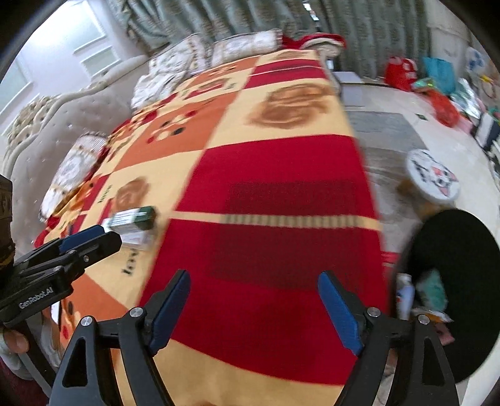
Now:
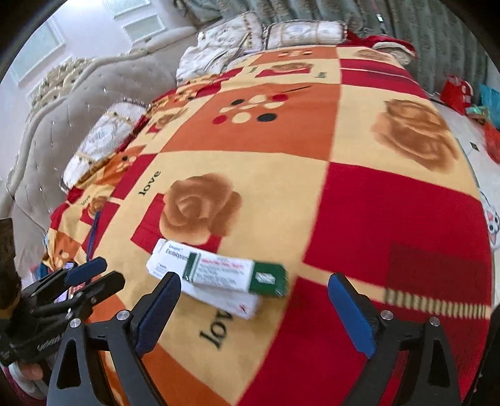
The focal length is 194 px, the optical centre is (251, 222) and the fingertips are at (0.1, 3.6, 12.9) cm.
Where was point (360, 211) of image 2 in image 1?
[214, 173]
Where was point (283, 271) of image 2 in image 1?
[152, 209]
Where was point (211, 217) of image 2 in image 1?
[134, 201]
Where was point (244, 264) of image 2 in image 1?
[133, 210]
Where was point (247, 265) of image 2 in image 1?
[134, 210]
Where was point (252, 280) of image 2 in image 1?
[135, 217]
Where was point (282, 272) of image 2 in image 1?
[149, 209]
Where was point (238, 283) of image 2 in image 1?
[128, 220]
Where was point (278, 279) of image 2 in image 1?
[147, 213]
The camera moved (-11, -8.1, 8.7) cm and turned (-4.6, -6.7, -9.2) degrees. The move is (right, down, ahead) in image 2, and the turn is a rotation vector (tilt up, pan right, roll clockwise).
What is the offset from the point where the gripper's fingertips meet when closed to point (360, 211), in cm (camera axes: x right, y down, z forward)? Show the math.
Same point in image 1: (214, 173)
Lens distortion: too large to triangulate
Estimated depth ≈ 16.1 cm
Right of the camera ≈ 10.2 cm
Down from the camera ≈ -1.0 cm
Offset = (right, down, depth) - fingertips = (10.2, -1.0, 16.1) - (0.1, 3.6, 12.9) = (10.1, -4.6, 3.2) cm
Between the fingers? no
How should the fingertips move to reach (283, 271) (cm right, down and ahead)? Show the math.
Same point in image 1: (152, 209)
Lens distortion: too large to triangulate
Estimated depth ≈ 12.4 cm
Right of the camera = (x - centre x) · depth / focal length = (283 - 251) · 12.4 / 194 = 2.0 cm
Down from the camera = (y - centre y) · depth / focal length = (271 - 222) · 12.4 / 194 = 3.1 cm
Offset = (right, down, depth) - fingertips = (2.0, 3.1, 12.4) - (0.1, 3.6, 12.9) = (1.9, -0.5, -0.5) cm
Between the fingers? maybe
